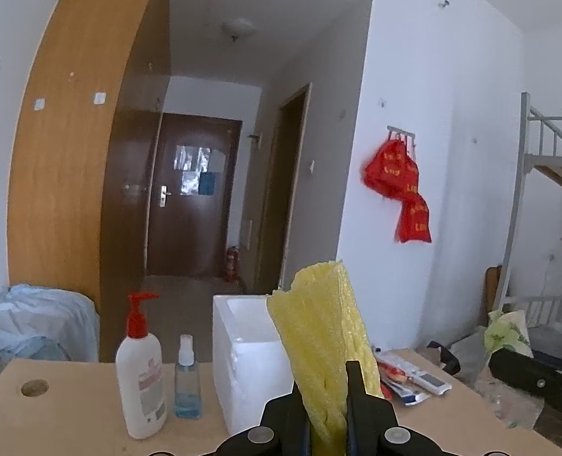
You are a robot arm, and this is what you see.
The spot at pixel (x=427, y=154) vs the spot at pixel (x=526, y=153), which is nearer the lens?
the spot at pixel (x=526, y=153)
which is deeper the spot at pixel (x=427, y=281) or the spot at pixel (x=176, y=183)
the spot at pixel (x=176, y=183)
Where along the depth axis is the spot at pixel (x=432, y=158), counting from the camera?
6.2 ft
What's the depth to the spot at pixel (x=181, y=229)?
13.2 ft
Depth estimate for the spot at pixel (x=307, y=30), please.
8.0 ft
